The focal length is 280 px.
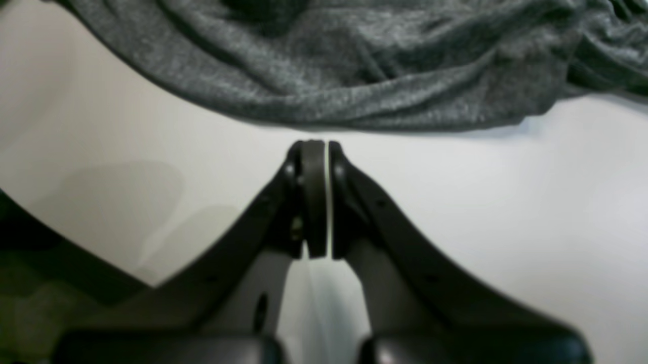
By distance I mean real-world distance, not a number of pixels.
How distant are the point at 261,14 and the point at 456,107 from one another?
0.147 metres

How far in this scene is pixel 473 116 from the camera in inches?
7.60

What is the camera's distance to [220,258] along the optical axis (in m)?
0.063

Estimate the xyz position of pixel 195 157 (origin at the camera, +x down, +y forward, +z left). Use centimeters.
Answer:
(-1.7, 18.6, 8.8)

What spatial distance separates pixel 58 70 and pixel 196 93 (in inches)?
3.75

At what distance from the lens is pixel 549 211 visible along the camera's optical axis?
0.655ft

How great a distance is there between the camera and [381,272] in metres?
0.072

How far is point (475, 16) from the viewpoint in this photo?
181mm

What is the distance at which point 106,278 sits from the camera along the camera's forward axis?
17.3cm

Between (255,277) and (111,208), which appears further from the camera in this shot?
(111,208)

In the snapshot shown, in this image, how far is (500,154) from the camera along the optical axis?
0.202 metres

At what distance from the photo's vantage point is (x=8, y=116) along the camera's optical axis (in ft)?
0.588

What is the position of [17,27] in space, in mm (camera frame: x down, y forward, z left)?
(-108, 187, 213)

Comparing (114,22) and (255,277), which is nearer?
(255,277)

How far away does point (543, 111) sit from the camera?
0.184 m

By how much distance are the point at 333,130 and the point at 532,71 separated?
0.422 ft

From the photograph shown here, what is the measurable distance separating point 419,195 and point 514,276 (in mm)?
86

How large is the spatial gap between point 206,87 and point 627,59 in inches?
12.29

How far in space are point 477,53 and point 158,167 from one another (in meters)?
0.233

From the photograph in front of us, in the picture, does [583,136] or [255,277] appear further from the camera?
[583,136]

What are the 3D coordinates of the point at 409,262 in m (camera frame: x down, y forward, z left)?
(0.018, 0.062, -0.019)
